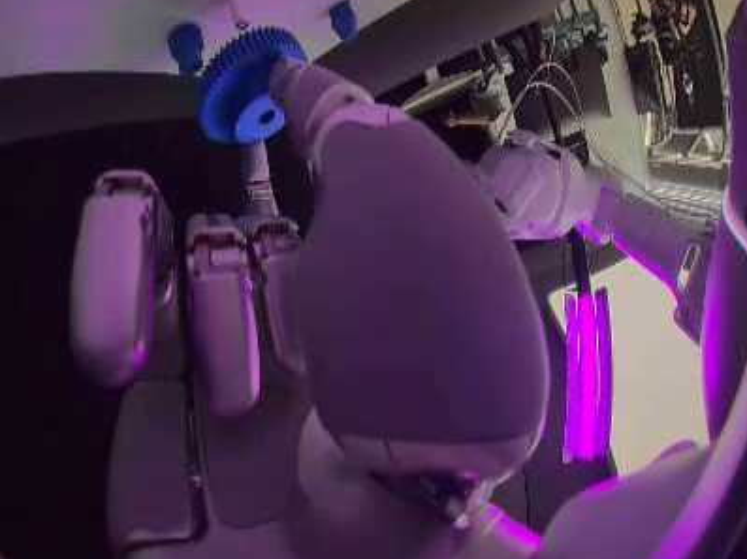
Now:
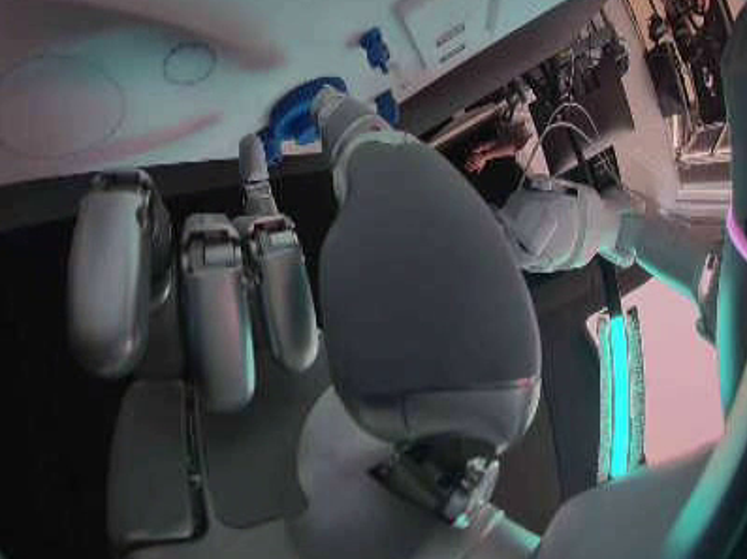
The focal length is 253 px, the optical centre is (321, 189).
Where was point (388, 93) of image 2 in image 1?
[345, 3]
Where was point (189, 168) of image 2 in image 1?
[102, 90]
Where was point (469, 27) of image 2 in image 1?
out of view
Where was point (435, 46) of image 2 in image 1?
out of view
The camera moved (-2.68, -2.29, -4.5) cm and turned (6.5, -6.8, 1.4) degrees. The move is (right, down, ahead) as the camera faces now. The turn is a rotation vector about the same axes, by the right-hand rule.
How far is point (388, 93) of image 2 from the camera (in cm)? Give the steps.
Same point in image 1: (345, 3)
Lens distortion: too large to triangulate
Estimated depth ~ 23.1 cm
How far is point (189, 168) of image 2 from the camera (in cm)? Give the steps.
Same point in image 1: (102, 90)
Lens distortion: too large to triangulate
Estimated depth ~ 21.1 cm
